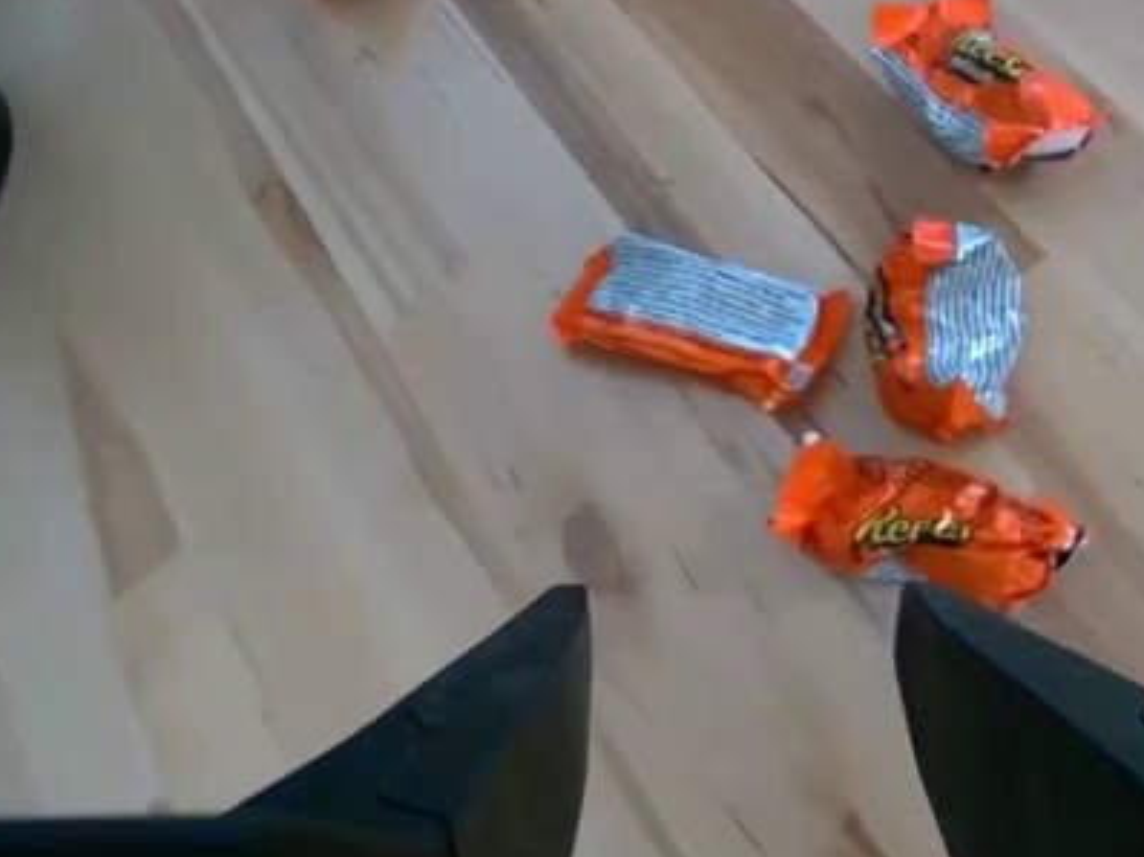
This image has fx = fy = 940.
Roughly how long would you say the orange candy at (662,306) is?
Options: 0.114 meters | 0.080 meters
0.080 meters
distance camera the orange candy at (662,306)
Options: 0.273 meters | 0.153 meters
0.273 meters
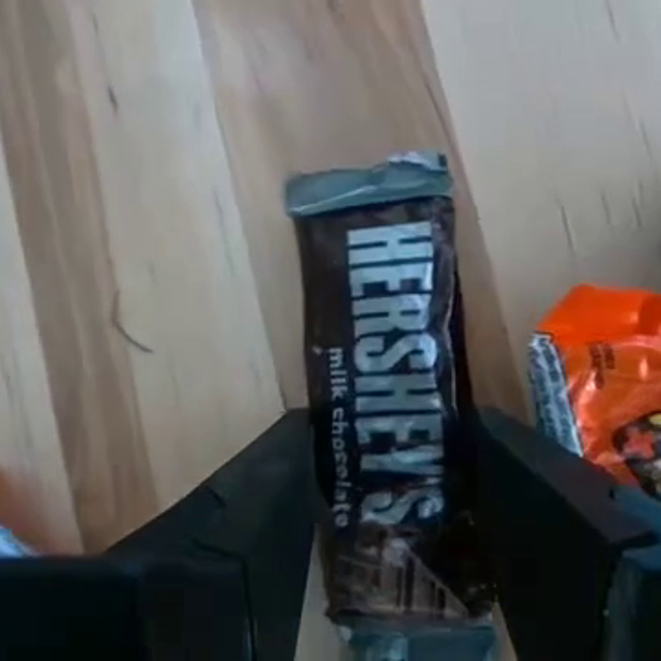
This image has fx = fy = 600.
Roughly how long would you say the dark brown candy bar is?
Options: 0.260 meters | 0.140 meters | 0.075 meters | 0.040 meters
0.075 meters
distance camera the dark brown candy bar
Options: 0.066 meters | 0.100 meters
0.100 meters
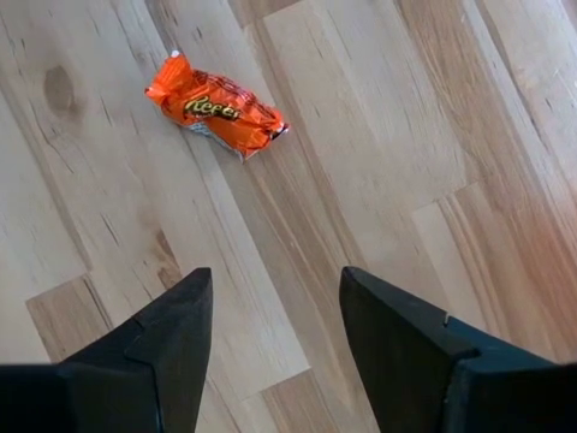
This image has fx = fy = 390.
distance camera the orange candy
Options: 0.107 meters | 0.056 meters | 0.205 meters
0.205 meters
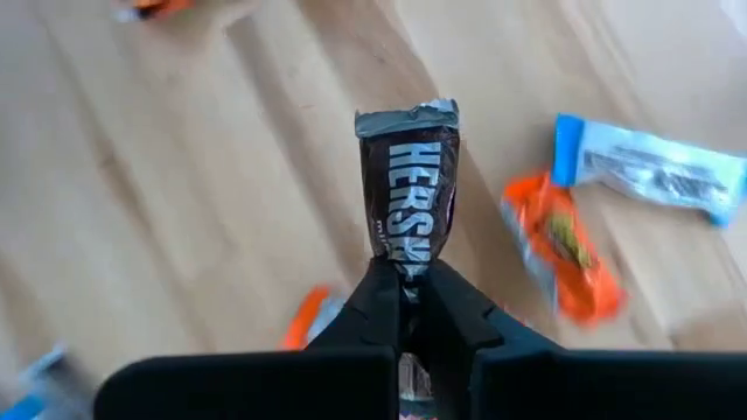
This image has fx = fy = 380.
distance camera the dark brown candy bar
Options: 0.054 meters | 0.097 meters
0.097 meters
